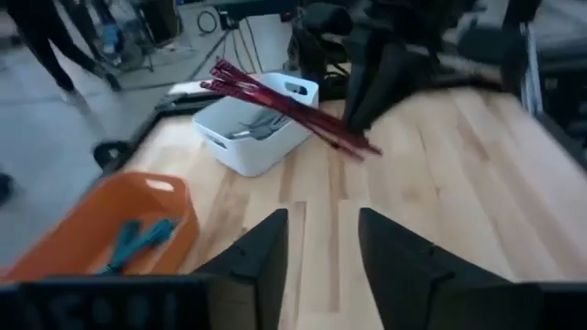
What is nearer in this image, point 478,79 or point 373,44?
point 373,44

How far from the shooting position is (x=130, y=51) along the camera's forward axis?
3485mm

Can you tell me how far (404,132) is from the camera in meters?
0.50

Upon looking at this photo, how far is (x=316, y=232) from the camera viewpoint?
380mm

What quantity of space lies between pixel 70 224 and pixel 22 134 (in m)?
3.25

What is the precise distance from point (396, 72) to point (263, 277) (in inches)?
8.27

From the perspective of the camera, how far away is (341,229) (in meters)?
0.38

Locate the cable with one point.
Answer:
(293, 108)

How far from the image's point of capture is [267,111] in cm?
59.1

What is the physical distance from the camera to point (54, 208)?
1.87 metres

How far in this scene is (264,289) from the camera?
6.8cm

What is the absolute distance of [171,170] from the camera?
531mm

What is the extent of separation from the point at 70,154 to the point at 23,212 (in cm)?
59.0

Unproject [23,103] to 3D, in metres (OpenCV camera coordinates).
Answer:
(-3.023, -0.716, 3.256)

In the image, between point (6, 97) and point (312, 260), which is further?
point (6, 97)

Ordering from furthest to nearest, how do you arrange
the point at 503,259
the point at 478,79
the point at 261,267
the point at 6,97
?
1. the point at 6,97
2. the point at 478,79
3. the point at 503,259
4. the point at 261,267

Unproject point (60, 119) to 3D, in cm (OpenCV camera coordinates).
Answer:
(-224.7, -45.9, 280.6)

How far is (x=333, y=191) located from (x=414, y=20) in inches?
10.02
